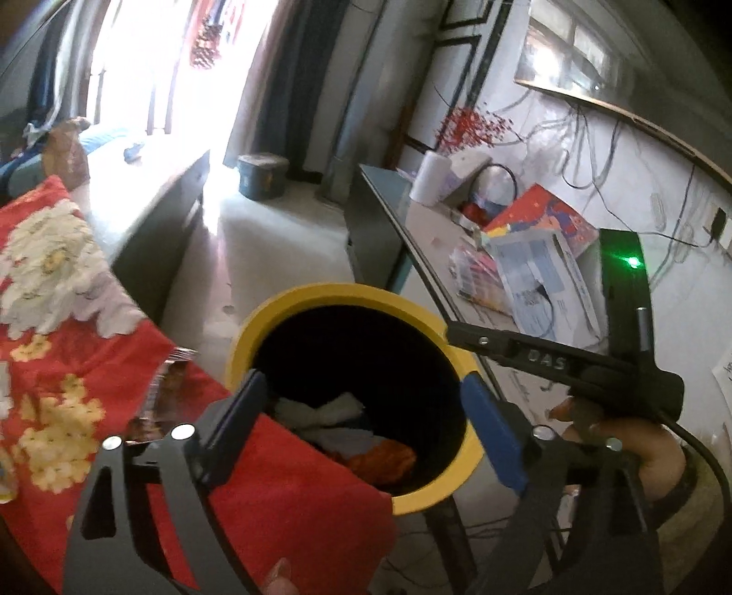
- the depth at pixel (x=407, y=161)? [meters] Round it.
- 1.62 m.
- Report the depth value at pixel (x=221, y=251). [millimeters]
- 1149 mm.
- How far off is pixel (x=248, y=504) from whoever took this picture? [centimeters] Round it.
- 10 cm.
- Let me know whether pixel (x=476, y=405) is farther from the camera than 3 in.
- Yes.
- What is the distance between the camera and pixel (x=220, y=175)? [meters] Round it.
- 1.66 m.
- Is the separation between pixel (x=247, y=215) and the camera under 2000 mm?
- Yes.
